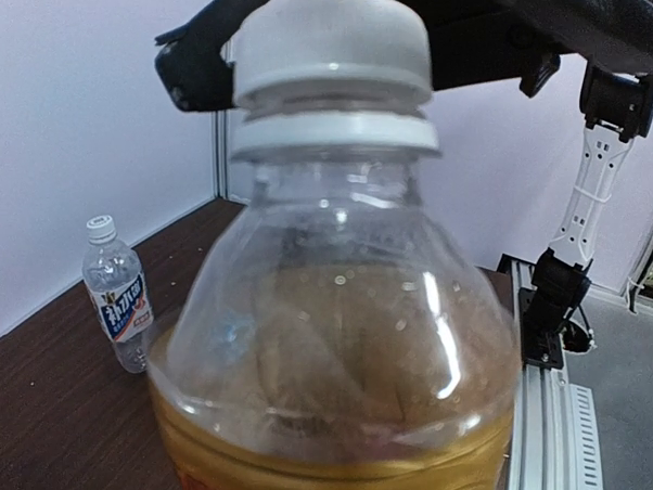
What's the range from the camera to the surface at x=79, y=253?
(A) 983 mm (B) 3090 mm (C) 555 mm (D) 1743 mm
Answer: C
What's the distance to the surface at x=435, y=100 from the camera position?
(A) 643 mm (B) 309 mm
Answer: A
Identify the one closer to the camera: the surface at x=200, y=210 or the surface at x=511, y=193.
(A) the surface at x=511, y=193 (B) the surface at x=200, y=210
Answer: A
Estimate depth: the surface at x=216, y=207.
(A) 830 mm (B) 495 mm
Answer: A
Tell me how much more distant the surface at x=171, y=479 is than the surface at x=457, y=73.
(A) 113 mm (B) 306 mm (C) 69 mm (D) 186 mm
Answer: D
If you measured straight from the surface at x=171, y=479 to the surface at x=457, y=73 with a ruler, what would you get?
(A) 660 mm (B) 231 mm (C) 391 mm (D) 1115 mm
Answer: C
